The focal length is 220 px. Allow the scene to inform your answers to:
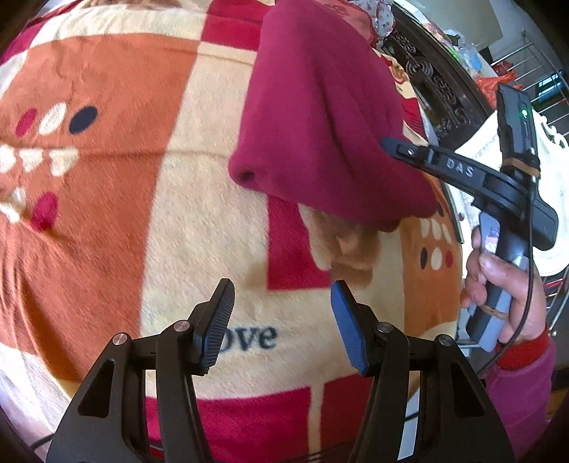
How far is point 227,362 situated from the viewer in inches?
4.81

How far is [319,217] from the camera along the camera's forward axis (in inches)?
7.23

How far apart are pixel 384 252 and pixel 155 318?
221 millimetres

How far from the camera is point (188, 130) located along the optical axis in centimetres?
14.8

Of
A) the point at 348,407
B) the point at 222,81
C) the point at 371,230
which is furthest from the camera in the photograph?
the point at 371,230

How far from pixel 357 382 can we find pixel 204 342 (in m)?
0.165

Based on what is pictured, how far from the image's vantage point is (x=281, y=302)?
0.491 feet

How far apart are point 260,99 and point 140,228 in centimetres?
11.3

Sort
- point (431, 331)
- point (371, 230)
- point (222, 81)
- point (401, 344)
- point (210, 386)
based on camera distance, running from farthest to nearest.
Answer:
point (431, 331) > point (371, 230) > point (222, 81) > point (210, 386) > point (401, 344)

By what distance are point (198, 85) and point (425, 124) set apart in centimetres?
79.7

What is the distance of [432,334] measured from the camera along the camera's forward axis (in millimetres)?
250

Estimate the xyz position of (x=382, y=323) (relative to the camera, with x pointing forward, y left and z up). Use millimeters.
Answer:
(77, -41, -37)

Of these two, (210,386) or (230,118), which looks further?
(230,118)

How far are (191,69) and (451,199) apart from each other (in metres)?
0.520

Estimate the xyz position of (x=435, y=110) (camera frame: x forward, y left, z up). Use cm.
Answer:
(80.0, -81.0, 63.9)

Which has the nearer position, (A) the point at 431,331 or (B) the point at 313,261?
(B) the point at 313,261

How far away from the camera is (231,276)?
0.139 meters

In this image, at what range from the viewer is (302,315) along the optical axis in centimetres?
15.5

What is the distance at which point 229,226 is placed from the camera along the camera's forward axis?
147 millimetres

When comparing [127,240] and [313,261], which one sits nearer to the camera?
[127,240]

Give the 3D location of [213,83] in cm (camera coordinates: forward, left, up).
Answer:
(16.5, 6.4, 14.1)

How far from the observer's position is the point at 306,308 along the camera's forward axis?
0.515 ft
